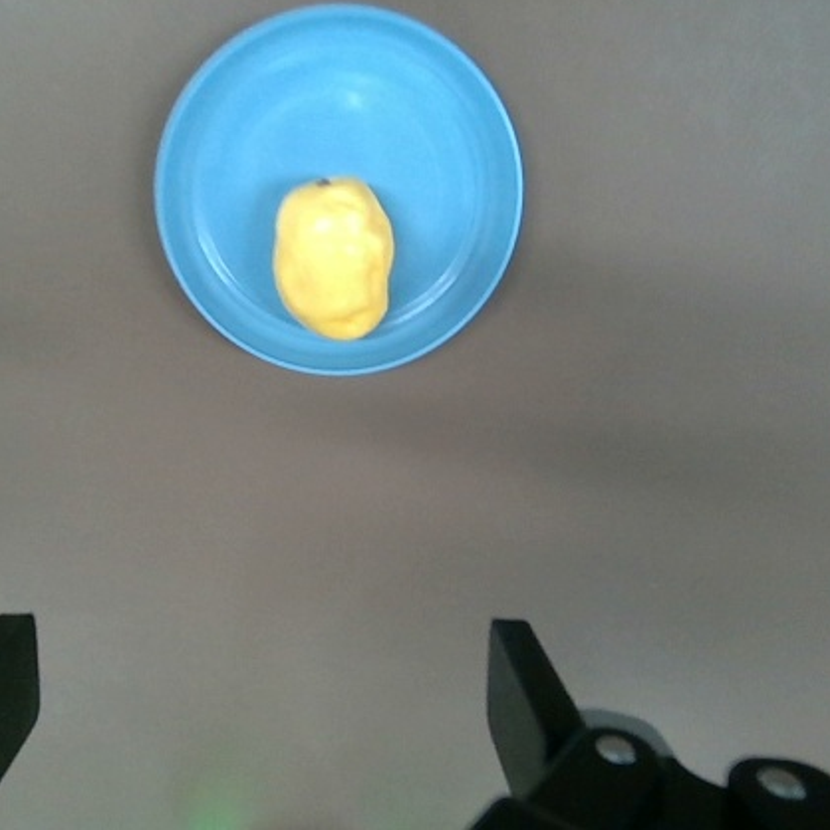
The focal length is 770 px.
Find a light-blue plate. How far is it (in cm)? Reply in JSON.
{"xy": [326, 90], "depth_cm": 41.4}
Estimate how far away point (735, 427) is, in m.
0.489
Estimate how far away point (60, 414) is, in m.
0.486
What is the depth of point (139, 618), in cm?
54.0
